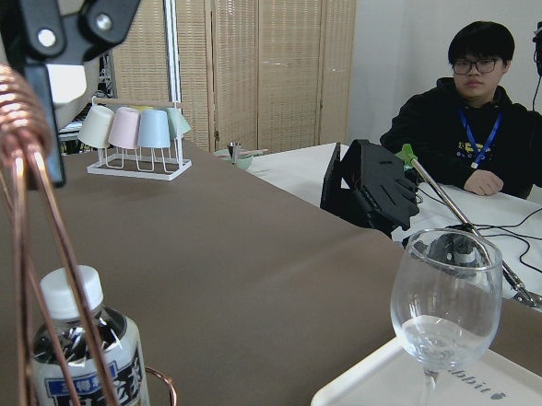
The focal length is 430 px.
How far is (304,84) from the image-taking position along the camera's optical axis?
2.312m

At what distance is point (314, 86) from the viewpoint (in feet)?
7.716

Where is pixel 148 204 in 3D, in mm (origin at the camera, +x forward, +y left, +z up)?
(878, 252, -4)

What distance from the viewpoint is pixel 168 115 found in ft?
3.365

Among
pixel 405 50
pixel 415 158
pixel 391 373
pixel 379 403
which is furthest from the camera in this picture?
pixel 405 50

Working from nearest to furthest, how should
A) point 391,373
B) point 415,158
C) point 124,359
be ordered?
point 124,359
point 391,373
point 415,158

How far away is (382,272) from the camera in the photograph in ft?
2.121

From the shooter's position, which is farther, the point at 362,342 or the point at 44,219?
the point at 44,219

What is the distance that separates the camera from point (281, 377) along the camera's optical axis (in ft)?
1.481

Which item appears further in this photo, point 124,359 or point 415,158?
point 415,158

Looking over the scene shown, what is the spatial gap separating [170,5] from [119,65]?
572 mm

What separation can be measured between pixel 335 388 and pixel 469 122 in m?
1.314

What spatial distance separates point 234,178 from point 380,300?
1.826 ft

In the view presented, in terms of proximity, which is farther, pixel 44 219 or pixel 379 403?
pixel 44 219

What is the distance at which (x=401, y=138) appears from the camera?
1478 millimetres

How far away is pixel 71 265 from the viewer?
0.105 meters

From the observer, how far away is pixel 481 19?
92.92 inches

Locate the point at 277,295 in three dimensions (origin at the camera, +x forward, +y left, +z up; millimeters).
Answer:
(590, -10, -127)

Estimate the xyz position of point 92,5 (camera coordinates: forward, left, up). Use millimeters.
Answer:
(136, 57, 64)

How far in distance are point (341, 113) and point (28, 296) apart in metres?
2.631

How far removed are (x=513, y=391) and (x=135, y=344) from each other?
0.392m

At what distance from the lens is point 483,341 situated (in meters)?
0.304

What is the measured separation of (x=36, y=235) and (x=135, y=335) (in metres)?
0.595
